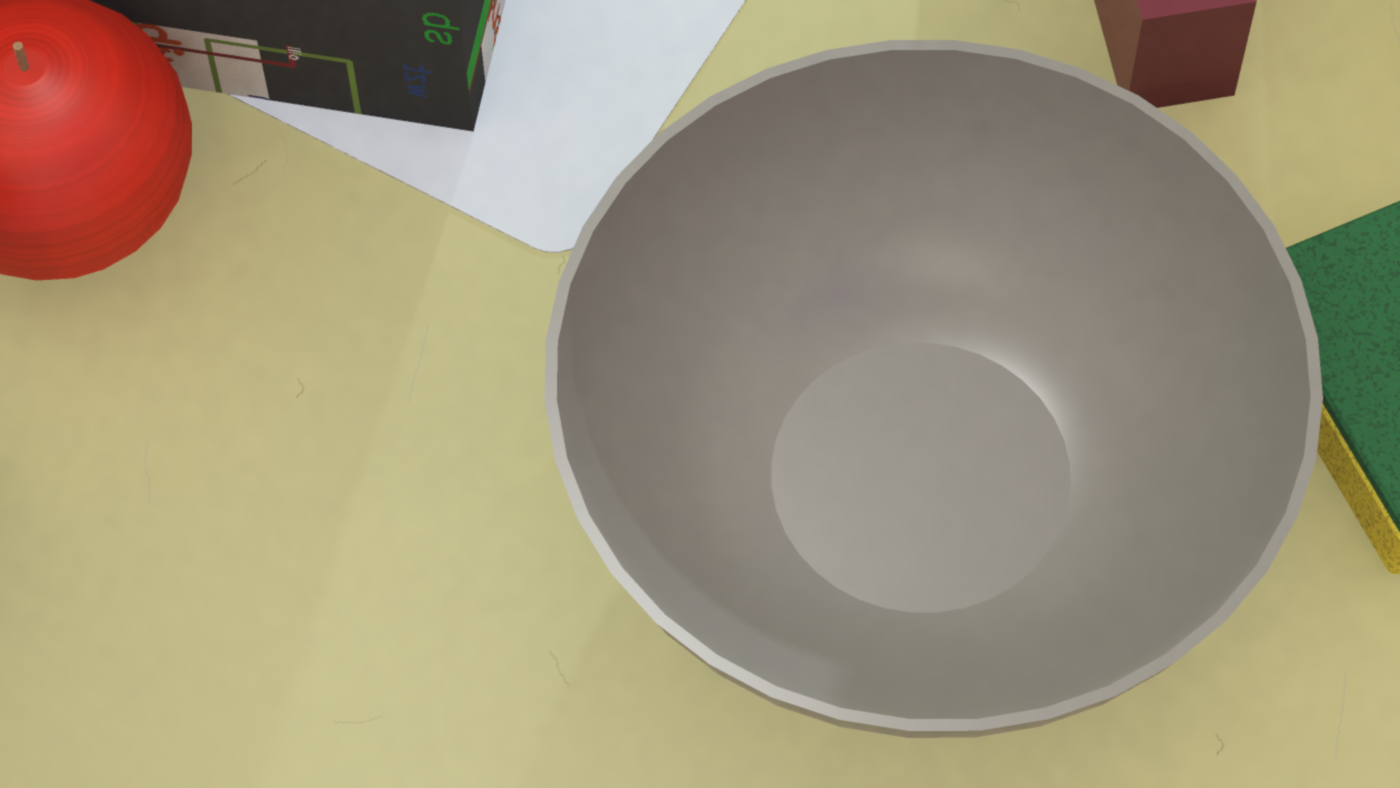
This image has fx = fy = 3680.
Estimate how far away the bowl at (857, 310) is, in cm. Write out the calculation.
Physical size ~ 19.0 cm
Edges: (671, 124), (1193, 646)
Size in the image = sqrt((1193 - 671)**2 + (646 - 124)**2) = 738 px
Distance = focal length * physical size / size in the image = 3680 * 19.0 / 738 = 94.7 cm
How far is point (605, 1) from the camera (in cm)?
102.7
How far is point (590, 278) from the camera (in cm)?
92.4
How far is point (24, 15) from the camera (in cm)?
94.8
